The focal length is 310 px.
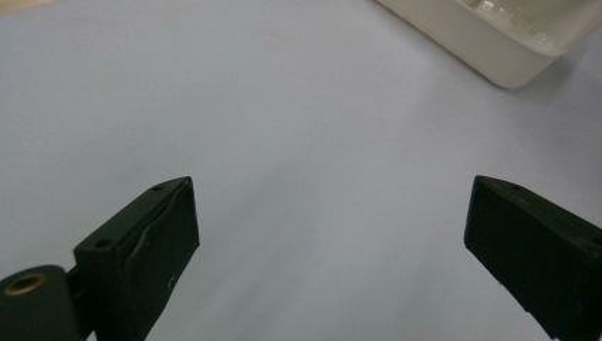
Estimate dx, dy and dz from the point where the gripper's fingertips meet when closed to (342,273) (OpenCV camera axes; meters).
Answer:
(0.015, 0.056, 0.072)

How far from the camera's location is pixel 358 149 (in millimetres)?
233

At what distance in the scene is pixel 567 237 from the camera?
62 mm

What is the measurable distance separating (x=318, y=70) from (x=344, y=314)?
7.63 inches

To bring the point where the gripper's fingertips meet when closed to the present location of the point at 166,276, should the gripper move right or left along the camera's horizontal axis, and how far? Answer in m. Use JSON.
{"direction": "left", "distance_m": 0.043}

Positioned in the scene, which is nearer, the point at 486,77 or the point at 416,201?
the point at 416,201

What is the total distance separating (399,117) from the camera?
257mm

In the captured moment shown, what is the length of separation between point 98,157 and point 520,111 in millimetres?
349

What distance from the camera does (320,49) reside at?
11.14 inches

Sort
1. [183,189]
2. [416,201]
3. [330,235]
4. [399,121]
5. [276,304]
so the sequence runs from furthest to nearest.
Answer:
1. [399,121]
2. [416,201]
3. [330,235]
4. [276,304]
5. [183,189]

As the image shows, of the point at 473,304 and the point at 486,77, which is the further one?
the point at 486,77

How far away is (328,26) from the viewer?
0.990 feet

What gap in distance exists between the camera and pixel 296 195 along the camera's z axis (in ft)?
0.672

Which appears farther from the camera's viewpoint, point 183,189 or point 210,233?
point 210,233

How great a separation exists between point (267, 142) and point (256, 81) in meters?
0.060

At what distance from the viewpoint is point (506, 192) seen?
0.263ft

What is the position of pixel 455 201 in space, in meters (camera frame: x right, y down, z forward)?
(0.114, 0.023, 0.225)

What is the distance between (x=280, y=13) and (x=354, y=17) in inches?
3.03

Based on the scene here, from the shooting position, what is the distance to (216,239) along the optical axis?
0.182 m

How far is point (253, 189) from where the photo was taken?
20.2 centimetres

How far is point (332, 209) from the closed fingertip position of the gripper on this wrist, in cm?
9.5

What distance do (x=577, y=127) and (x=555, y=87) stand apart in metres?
0.051

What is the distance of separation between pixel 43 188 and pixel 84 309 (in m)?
0.164

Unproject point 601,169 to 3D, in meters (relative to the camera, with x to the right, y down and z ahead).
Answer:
(0.260, 0.000, 0.263)

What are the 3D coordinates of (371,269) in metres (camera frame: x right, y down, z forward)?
(0.044, 0.061, 0.189)

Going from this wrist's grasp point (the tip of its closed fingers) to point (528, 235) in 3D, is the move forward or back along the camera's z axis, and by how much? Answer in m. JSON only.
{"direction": "back", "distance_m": 0.041}

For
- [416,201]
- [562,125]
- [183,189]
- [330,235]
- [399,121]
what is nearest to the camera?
[183,189]
